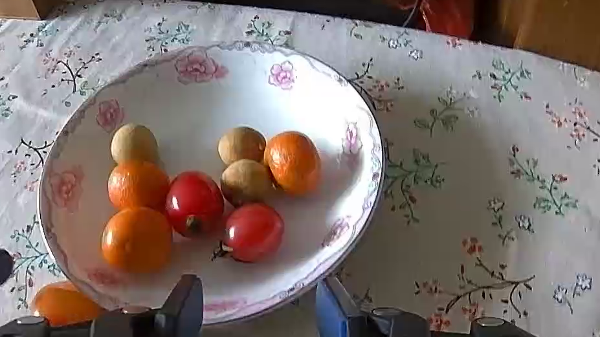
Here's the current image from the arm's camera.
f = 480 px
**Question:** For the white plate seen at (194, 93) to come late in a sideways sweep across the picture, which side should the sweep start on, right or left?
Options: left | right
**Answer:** right

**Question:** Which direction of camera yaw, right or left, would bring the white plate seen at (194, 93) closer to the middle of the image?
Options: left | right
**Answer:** left

